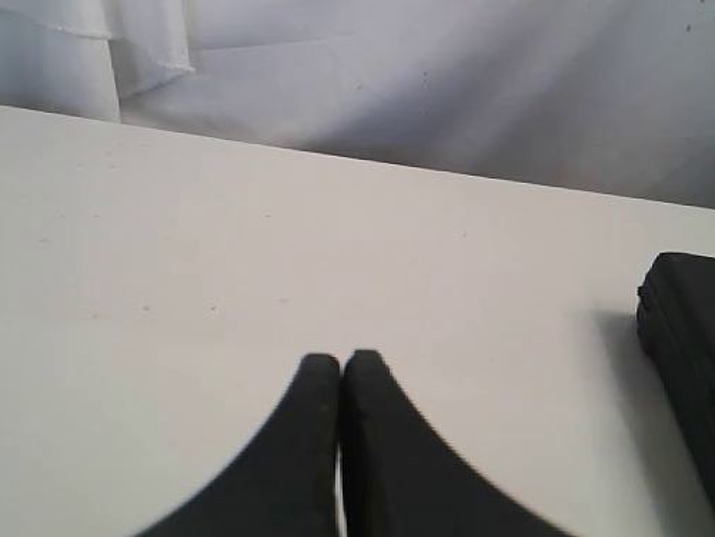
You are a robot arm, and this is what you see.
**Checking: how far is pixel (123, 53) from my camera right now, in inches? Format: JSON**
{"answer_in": 32.1}

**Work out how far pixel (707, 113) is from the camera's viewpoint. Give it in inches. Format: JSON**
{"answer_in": 32.8}

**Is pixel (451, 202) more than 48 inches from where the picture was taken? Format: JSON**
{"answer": false}

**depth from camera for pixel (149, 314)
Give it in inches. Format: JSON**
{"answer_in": 17.6}

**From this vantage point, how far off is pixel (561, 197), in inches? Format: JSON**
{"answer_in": 26.4}

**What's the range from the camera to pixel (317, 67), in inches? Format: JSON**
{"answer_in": 32.3}

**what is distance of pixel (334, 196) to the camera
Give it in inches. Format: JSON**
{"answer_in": 24.4}

